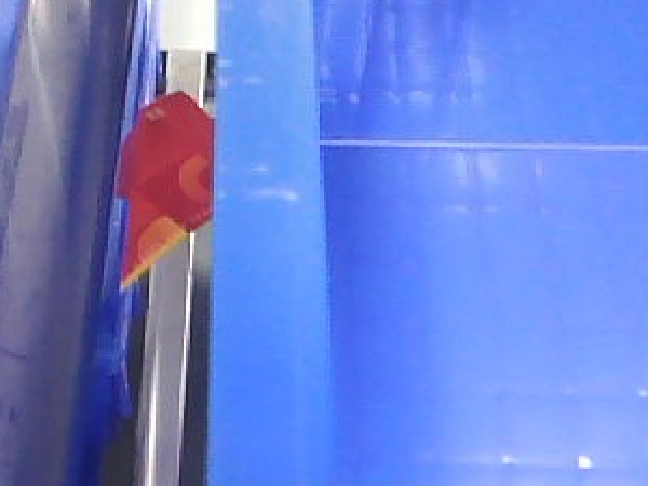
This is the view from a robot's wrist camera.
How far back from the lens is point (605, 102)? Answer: About 331 millimetres.
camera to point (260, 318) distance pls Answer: About 114 millimetres.
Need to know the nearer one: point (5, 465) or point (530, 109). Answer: Point (5, 465).
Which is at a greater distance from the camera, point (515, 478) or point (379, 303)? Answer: Point (379, 303).
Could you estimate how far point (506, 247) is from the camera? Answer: About 326 millimetres.
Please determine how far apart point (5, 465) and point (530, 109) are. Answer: About 186 millimetres.
